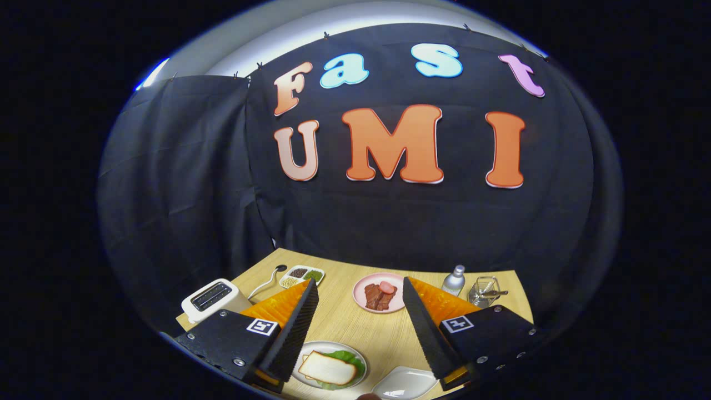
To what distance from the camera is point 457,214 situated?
569mm

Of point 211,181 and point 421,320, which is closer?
point 421,320

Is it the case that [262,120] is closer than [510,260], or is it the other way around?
[510,260]

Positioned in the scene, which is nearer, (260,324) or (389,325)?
(260,324)

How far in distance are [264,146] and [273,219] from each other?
509mm

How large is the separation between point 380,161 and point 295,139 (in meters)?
0.437

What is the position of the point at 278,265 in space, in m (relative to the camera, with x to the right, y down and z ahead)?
(-0.358, 0.291, 0.697)

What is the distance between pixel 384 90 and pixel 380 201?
1.585ft

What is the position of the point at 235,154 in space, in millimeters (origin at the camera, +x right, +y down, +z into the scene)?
(-745, -363, 854)

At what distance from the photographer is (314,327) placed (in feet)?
1.282

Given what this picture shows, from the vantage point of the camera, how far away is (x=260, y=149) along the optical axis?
2.927 ft

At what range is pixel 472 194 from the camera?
524 millimetres

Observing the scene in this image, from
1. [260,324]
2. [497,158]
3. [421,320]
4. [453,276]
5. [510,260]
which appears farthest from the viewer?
[510,260]

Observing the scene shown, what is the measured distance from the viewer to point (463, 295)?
440 millimetres

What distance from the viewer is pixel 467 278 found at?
0.509 m

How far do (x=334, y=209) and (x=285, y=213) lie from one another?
1.312 feet

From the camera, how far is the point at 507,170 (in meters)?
0.441

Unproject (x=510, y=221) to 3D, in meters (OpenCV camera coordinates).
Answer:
(0.533, 0.057, 0.483)

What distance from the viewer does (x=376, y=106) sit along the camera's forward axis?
0.553 metres

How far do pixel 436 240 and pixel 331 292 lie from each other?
1.423ft

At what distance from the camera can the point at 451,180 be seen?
1.779ft

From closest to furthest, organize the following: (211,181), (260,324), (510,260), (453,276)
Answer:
1. (260,324)
2. (453,276)
3. (510,260)
4. (211,181)

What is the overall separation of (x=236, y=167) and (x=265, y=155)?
0.210 metres
